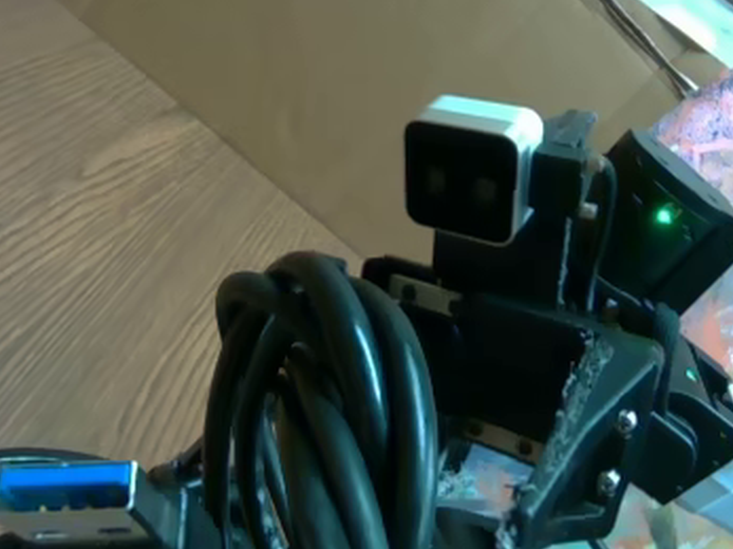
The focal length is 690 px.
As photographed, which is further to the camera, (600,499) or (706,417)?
(706,417)

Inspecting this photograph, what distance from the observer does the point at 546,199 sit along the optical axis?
0.23 meters

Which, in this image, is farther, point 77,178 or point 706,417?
point 77,178

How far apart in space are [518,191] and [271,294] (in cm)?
14.9

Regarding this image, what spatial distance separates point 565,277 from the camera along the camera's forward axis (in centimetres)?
25.0

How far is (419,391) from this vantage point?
0.08m

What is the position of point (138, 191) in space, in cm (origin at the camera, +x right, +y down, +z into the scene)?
(-23.3, -8.5, 71.2)

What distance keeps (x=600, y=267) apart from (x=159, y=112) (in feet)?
2.23

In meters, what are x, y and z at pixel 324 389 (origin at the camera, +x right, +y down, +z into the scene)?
(-0.005, 0.014, 0.086)

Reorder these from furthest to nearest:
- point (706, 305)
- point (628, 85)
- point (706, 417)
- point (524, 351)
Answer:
point (706, 305)
point (628, 85)
point (706, 417)
point (524, 351)

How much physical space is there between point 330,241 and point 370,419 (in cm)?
85.6

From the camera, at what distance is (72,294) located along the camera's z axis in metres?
0.56

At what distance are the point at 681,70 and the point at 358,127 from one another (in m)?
0.39

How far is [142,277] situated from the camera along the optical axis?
0.63 meters

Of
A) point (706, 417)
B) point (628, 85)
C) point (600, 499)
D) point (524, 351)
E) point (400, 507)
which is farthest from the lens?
point (628, 85)

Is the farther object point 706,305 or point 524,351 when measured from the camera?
point 706,305

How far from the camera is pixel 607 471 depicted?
21.1 cm

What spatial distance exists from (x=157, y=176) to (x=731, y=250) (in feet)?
1.99

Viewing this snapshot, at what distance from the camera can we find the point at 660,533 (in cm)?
114.1

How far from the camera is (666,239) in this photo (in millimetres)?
287

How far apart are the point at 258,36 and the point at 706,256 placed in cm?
67.3

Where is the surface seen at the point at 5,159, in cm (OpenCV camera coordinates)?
(-31.7, -10.1, 61.2)

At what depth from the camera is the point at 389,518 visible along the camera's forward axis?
0.08 m
